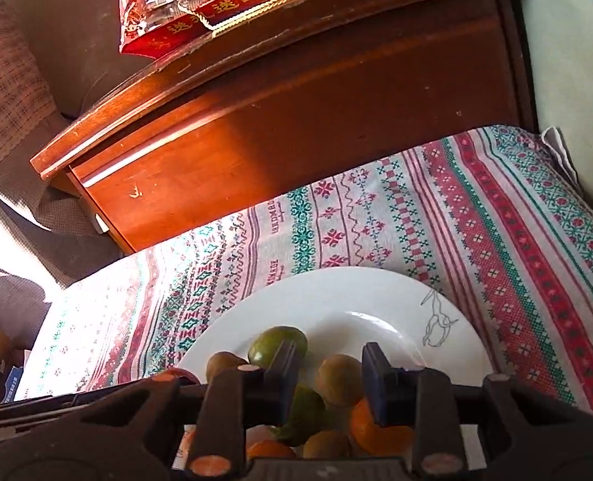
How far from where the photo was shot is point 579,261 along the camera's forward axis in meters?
0.180

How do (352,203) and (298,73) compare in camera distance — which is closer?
(298,73)

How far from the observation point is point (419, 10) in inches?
9.57

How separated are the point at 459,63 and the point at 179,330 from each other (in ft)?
1.001

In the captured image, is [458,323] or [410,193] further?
[410,193]

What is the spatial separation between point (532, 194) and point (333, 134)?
0.168 meters

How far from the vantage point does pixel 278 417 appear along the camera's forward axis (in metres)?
0.092

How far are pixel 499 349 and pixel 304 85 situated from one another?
236 mm

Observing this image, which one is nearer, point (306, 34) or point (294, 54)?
point (306, 34)

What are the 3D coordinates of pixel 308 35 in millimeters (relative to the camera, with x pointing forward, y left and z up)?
(257, -6, 149)

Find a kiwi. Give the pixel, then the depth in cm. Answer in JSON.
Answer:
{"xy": [340, 378], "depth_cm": 18.4}

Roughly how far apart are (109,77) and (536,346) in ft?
2.784

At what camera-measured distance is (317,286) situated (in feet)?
0.835

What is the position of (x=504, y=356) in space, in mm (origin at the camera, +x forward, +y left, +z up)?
(173, -105, -58)

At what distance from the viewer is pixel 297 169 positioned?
0.348 meters

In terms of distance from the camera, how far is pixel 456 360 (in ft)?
0.571

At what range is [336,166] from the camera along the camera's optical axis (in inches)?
13.52

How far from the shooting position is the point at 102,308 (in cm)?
38.1
